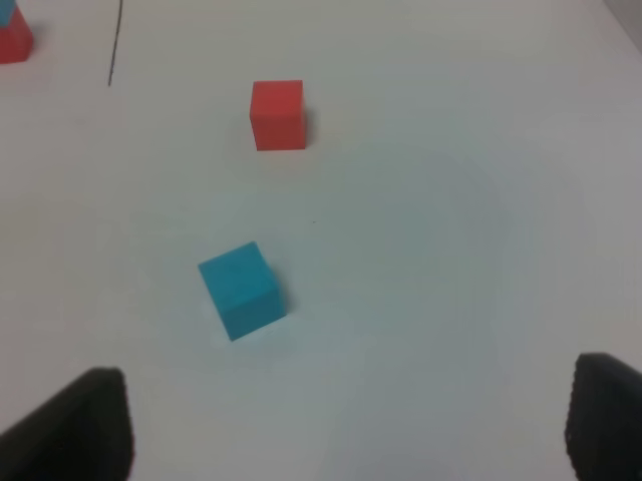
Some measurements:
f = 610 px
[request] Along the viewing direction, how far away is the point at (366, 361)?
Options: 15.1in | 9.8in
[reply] 15.1in
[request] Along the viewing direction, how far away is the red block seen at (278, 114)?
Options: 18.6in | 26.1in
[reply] 18.6in
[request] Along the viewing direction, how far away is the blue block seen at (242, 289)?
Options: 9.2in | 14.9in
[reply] 14.9in
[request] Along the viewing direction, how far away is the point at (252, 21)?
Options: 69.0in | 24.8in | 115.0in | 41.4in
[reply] 24.8in
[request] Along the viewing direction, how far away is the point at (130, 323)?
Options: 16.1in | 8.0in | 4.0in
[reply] 16.1in
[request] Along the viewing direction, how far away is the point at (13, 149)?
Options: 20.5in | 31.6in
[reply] 20.5in
